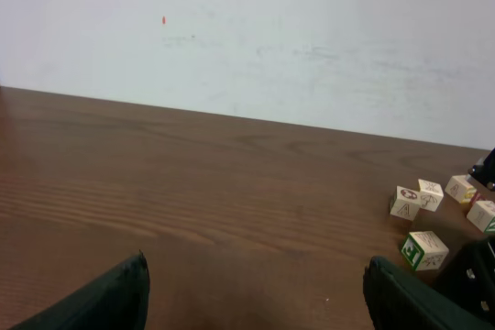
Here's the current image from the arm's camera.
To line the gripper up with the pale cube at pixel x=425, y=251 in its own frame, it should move 6.8 inches right and 5.5 inches down.
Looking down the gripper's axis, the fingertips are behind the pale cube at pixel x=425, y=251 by 6.4 inches.
